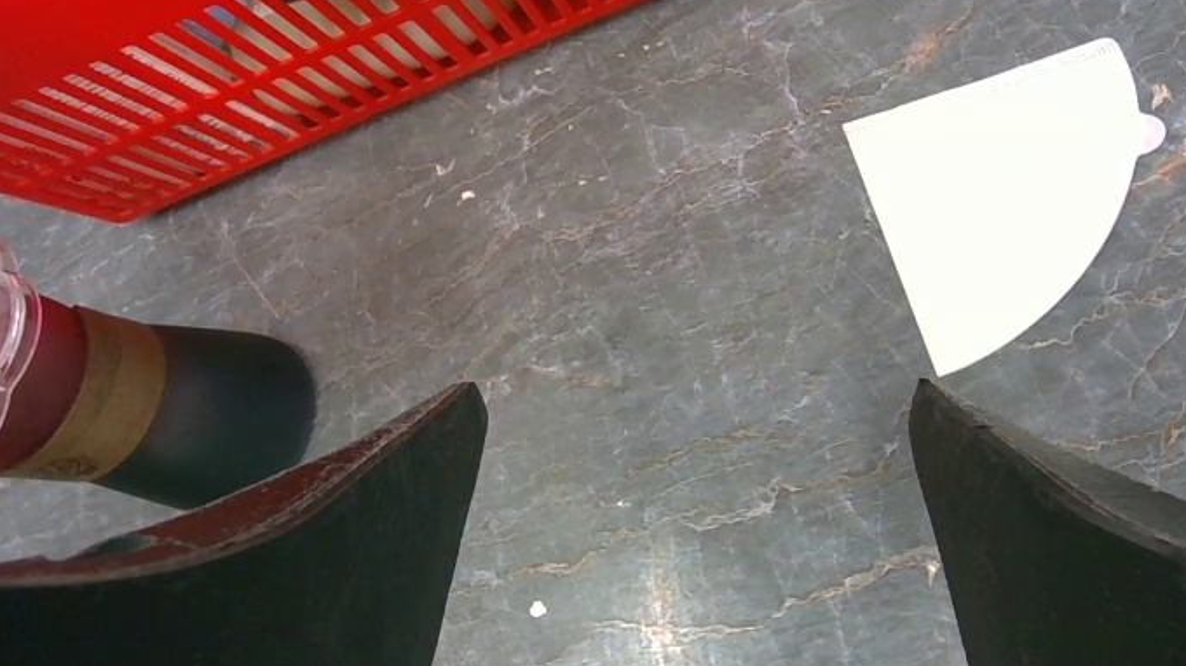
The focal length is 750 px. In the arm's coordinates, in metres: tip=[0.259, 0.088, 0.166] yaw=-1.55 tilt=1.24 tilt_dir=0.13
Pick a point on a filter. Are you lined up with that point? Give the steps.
Filter: at (993, 163)
Spot straight below the gripper: (822, 488)
Gap right in the picture ≈ 0.079 m
Gap up in the picture ≈ 0.127 m
Picture right, in the arm's axes = (cos(yaw), sin(yaw)) = (cos(-1.55), sin(-1.55)) = (0.021, -1.000)
Picture up, in the arm's axes = (-sin(yaw), cos(yaw)) = (1.000, 0.021)
Move = gap right · picture right + gap up · picture up = 0.079 · (0.021, -1.000) + 0.127 · (1.000, 0.021) = (0.129, -0.076) m
Goal = tip + move = (0.259, 0.088) + (0.129, -0.076) = (0.388, 0.012) m
Distance to move = √(0.129² + (-0.076)²) = 0.150 m
Lined up (within 0.02 m)? 0.150 ≥ 0.02, so no
